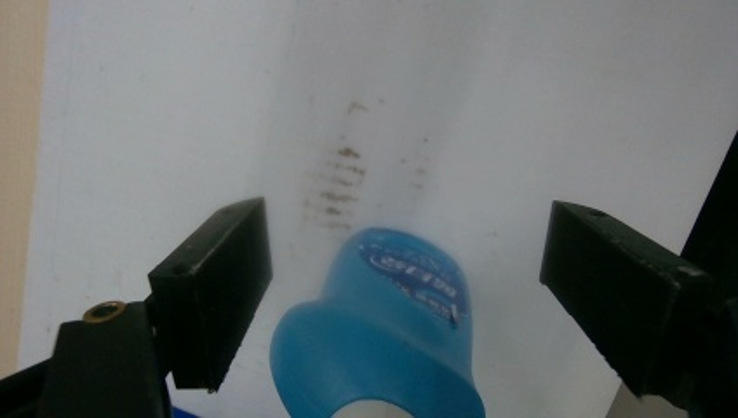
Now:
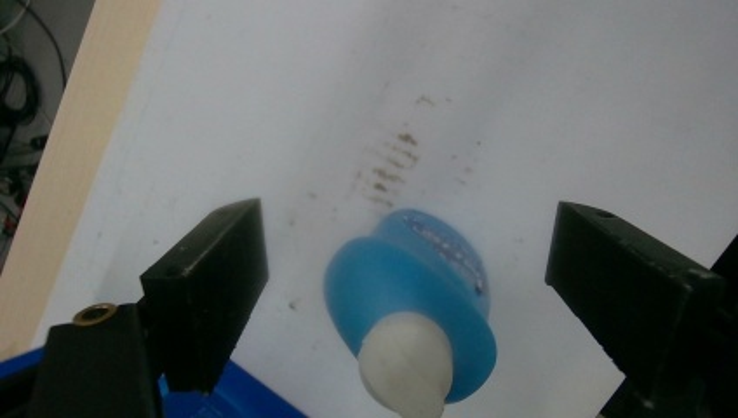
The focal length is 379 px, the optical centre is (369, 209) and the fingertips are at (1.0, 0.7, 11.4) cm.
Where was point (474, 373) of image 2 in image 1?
out of view
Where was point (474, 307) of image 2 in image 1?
[448, 364]
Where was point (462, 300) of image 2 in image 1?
[430, 360]
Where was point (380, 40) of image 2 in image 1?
[292, 52]
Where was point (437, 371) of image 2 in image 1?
out of view
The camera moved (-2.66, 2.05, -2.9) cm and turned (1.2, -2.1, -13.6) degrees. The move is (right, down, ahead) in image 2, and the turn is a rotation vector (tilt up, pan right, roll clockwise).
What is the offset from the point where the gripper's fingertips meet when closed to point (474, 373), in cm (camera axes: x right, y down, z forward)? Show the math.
Same point in image 1: out of view, so can't triangulate
Depth by eye ≈ 15.1 cm
Right of the camera = (x - centre x) · depth / focal length = (474 - 369) · 15.1 / 379 = 4.2 cm
Down from the camera = (y - centre y) · depth / focal length = (373 - 209) · 15.1 / 379 = 6.5 cm
From the fingertips = (right, down, depth) - fingertips = (4.2, 6.5, 15.1) - (1.0, 0.7, 11.4) = (3.2, 5.8, 3.7) cm
Between the fingers? no
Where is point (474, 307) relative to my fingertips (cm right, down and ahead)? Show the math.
Same point in image 1: (448, 364)
Lens distortion: small
Corrected for the turn = (448, 364) rotated by (-1.2, 2.1, 13.6) degrees = (423, 391)
Shift in y = 391 - 307 = 84 px
Pixels from centre = 391 - 209 = 182 px
Depth = (focal length · move down - pixels from centre · move ahead) / shift = (379 · 2.05 - 182 · (-2.9)) / 84 = (776.95 - (-527.8)) / 84 = 1304.75 / 84 = 15.5 cm
Right of the camera = (x - centre x) · depth / focal length = (474 - 369) · 15.5 / 379 = 4.3 cm
Down from the camera = (y - centre y) · depth / focal length = (307 - 209) · 15.5 / 379 = 4.0 cm
From the fingertips = (right, down, depth) - fingertips = (4.3, 4.0, 15.5) - (1.0, 0.7, 11.4) = (3.3, 3.3, 4.1) cm
Between the fingers? no
